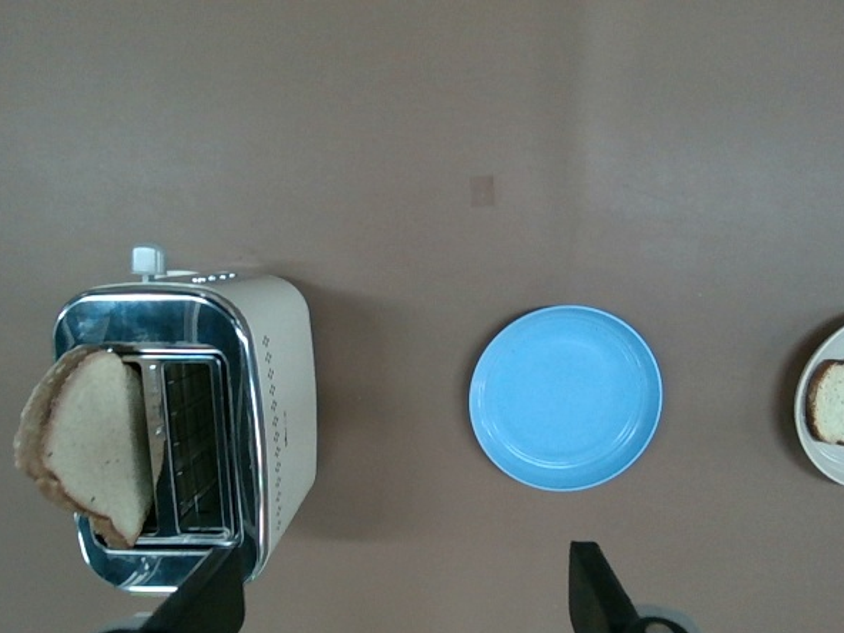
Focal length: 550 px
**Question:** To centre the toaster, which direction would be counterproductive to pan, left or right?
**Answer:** right

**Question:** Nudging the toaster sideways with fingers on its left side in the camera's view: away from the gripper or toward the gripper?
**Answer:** toward the gripper

